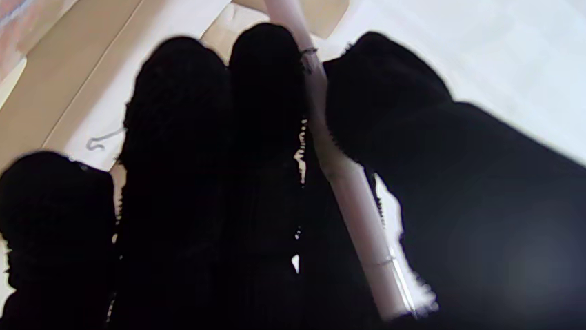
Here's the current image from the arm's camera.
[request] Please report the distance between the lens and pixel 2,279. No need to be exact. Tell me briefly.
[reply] From the lens, pixel 2,279 is about 0.38 m away.
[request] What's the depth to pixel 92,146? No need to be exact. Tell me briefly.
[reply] Relative to the camera, pixel 92,146 sits at a depth of 0.41 m.
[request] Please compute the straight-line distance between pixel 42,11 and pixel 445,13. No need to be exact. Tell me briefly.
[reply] In the real scene, pixel 42,11 and pixel 445,13 are separated by 0.49 m, point to point.
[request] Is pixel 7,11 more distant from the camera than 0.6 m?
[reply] No
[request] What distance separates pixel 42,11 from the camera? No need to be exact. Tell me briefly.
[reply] Pixel 42,11 is at a depth of 0.37 m.
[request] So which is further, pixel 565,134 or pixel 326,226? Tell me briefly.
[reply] When pixel 565,134 and pixel 326,226 are compared by camera distance, the farther is pixel 565,134.
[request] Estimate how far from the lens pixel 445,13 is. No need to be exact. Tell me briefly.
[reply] Along the camera's viewing axis, pixel 445,13 is 0.52 m out.
